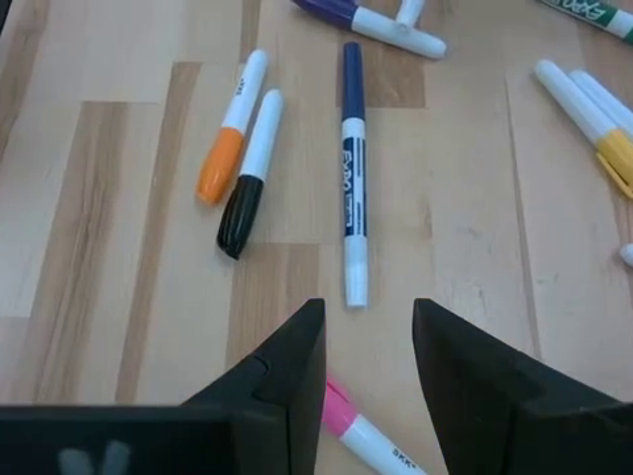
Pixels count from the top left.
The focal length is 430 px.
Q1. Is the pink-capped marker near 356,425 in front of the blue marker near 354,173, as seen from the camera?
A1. yes

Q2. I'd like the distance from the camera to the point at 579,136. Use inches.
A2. 8.3 in

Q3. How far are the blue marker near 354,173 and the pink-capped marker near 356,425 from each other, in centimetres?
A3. 10.6 cm

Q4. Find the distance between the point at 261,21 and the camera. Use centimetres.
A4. 23.8 cm

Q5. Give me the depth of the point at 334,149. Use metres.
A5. 0.211 m

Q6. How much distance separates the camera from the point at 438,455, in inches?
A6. 6.5 in

